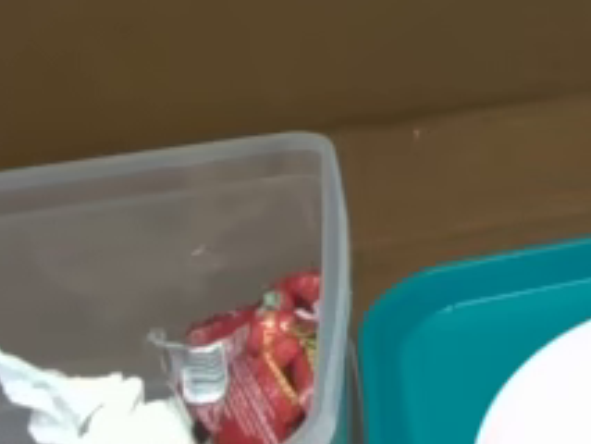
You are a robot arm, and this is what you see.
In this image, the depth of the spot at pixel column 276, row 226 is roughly 36 cm.
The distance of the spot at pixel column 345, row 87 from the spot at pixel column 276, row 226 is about 27 cm.
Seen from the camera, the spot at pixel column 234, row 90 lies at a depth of 62 cm.
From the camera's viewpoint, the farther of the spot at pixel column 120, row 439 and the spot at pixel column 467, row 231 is the spot at pixel column 467, row 231.
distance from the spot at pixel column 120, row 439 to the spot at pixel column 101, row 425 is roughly 1 cm
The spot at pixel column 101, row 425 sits 31 cm from the camera.
